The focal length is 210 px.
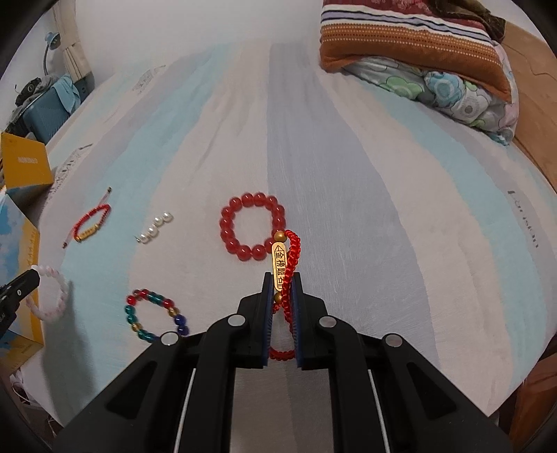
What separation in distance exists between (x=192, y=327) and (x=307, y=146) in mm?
272

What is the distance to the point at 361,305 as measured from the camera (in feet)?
0.558

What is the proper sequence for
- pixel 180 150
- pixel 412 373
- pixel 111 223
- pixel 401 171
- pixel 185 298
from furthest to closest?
pixel 180 150, pixel 401 171, pixel 111 223, pixel 185 298, pixel 412 373

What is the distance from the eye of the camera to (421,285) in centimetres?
17.8

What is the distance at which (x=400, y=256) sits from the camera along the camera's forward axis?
197 millimetres

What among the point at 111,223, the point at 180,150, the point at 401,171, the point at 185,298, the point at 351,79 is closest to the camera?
the point at 185,298

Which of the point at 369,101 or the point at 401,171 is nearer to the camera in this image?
the point at 401,171

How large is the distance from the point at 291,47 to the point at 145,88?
62.6cm

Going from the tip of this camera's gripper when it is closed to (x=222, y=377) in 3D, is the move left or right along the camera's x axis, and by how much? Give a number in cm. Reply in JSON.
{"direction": "left", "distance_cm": 1.8}

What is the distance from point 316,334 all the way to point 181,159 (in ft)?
0.996

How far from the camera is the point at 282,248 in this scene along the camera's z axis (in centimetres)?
12.6

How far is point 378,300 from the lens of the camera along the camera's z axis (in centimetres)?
17.2

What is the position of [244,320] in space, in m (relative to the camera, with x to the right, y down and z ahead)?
(-0.015, 0.035, 0.074)

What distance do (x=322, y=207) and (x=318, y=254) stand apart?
5.9 cm

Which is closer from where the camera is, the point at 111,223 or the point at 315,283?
the point at 315,283

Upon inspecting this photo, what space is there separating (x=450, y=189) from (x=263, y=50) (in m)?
0.870

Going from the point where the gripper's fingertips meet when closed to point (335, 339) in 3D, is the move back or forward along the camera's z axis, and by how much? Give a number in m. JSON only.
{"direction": "back", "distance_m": 0.065}

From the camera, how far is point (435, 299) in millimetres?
169

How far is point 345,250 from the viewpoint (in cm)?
20.1

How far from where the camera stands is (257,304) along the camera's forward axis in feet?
0.293

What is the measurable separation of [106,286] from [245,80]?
0.592 metres

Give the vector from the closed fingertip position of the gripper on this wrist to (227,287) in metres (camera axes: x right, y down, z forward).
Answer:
(-0.051, 0.016, 0.049)

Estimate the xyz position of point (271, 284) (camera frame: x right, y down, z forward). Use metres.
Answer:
(-0.007, 0.029, 0.107)

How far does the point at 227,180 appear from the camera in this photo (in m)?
0.253

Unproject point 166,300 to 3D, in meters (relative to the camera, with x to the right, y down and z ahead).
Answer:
(-0.104, 0.065, 0.161)

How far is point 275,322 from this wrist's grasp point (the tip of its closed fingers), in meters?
0.058
